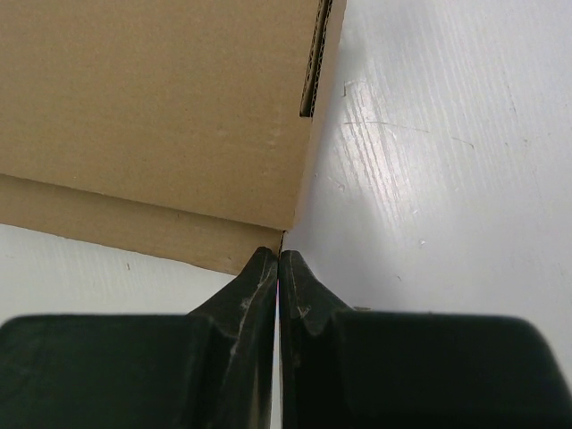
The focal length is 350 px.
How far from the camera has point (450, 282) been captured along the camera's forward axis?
19.1 cm

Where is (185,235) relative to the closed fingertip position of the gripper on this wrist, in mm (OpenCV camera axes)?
(-46, -7, 23)

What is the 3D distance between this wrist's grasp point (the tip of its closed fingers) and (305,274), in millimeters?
43

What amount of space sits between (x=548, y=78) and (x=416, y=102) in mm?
66

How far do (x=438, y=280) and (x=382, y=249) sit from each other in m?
0.034

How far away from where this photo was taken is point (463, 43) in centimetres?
18.7

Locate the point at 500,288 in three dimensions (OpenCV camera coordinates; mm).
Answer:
(116, 41, 186)

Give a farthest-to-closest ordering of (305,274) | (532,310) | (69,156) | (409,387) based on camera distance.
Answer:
(532,310), (69,156), (305,274), (409,387)

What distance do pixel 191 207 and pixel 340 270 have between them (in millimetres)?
96

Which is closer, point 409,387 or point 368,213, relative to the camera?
point 409,387

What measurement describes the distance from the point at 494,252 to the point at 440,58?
109mm

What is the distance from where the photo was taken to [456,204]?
189 millimetres

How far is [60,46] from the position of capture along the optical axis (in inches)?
5.67

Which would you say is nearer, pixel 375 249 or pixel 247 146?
pixel 247 146

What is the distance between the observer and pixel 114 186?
0.151 metres

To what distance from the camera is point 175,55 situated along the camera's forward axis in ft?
0.444

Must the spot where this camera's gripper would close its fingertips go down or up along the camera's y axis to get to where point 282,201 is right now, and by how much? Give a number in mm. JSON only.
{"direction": "up", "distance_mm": 23}

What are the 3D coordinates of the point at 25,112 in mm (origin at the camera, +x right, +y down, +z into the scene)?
(-113, -44, 152)

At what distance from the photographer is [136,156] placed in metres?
0.147

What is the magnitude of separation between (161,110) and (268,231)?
0.227 feet

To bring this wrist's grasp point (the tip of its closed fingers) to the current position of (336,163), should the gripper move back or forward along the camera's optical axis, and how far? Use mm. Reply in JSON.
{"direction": "forward", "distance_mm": 51}

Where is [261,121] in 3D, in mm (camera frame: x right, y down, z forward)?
(-9, -35, 136)

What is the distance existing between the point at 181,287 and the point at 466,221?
171 millimetres

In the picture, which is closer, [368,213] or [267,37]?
[267,37]

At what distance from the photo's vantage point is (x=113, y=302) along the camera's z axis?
0.749 ft

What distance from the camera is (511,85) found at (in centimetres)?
18.3

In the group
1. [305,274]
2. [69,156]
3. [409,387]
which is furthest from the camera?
[69,156]
